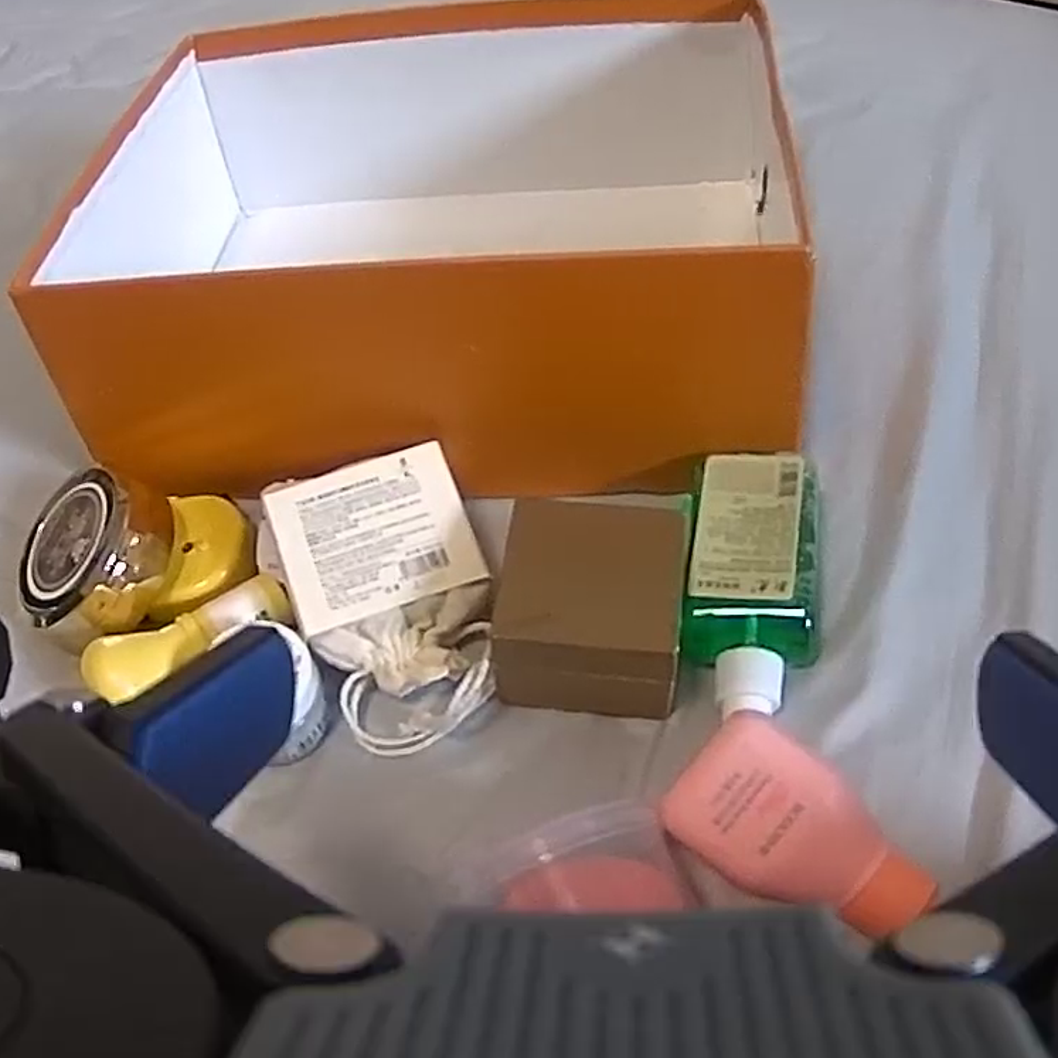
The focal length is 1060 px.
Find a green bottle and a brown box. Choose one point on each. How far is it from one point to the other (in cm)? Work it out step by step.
Green bottle: at (749, 565), depth ≈ 35.3 cm
Brown box: at (592, 608), depth ≈ 32.9 cm
Offset in the image plane ≈ 5.3 cm
Depth offset = 35.3 - 32.9 = 2.4 cm
Distance = √(offset in the image plane² + depth offset²) = √(5.3² + 2.4²) = 5.8 cm
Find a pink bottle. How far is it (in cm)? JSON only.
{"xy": [788, 826], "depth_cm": 28.3}
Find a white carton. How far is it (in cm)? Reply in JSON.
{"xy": [378, 538], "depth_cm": 35.7}
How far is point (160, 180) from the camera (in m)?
0.463
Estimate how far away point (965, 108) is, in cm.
61.1
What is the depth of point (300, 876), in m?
0.302
